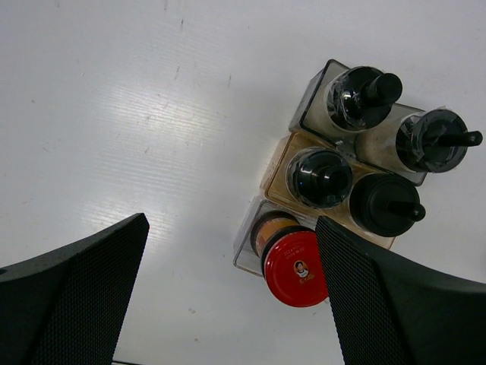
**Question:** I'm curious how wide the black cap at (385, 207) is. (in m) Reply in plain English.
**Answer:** It measures about 0.063 m.

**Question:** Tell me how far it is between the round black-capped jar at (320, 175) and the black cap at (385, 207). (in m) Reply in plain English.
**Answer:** I'd say 0.075 m.

